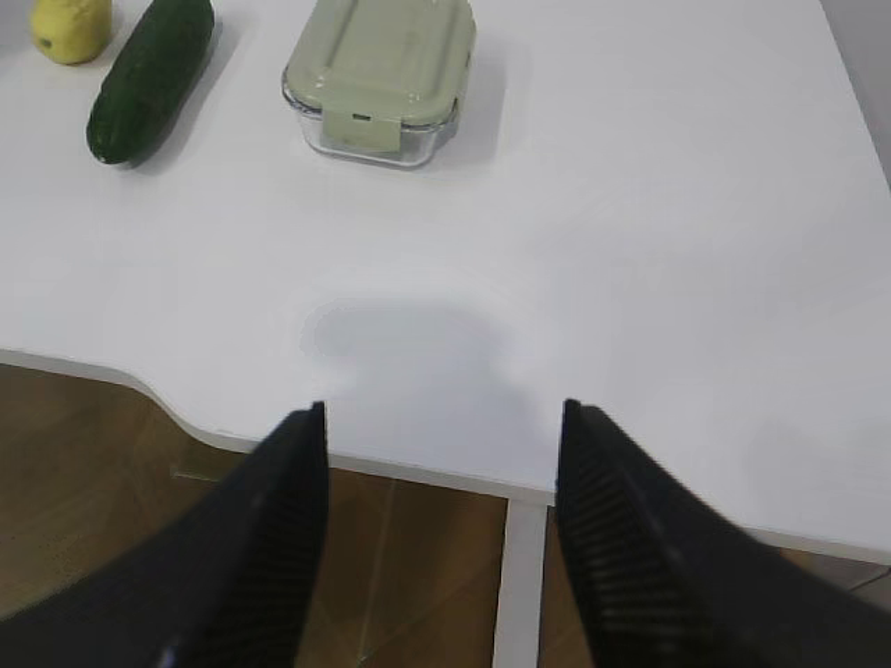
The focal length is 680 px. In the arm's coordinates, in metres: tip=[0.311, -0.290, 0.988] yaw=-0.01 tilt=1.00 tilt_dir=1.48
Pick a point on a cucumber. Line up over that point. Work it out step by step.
Cucumber: at (146, 84)
Going straight down, the gripper lands at: (373, 624)
Error right in the picture ≈ -0.149 m
Error up in the picture ≈ 0.297 m
Picture right, in the arm's axes = (cos(yaw), sin(yaw)) = (cos(-0.01), sin(-0.01)) = (1.000, -0.010)
Picture up, in the arm's axes = (-sin(yaw), cos(yaw)) = (0.010, 1.000)
Move = error right · picture right + error up · picture up = -0.149 · (1.000, -0.010) + 0.297 · (0.010, 1.000) = (-0.146, 0.298) m
Target = tip + move = (0.311, -0.290) + (-0.146, 0.298) = (0.165, 0.008) m
Distance to move = √((-0.146)² + 0.298²) = 0.332 m
Lined up to begin with (within 0.02 m)? 0.332 ≥ 0.02, so no
